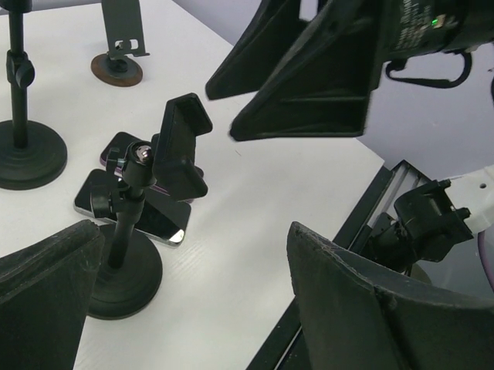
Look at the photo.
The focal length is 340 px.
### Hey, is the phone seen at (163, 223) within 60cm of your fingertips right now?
Yes.

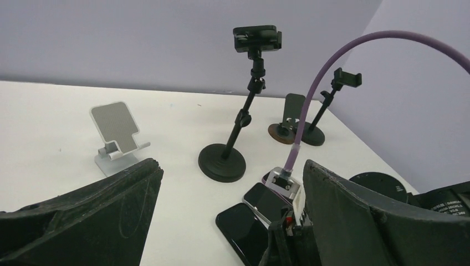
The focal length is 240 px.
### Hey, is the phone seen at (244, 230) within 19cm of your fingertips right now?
No.

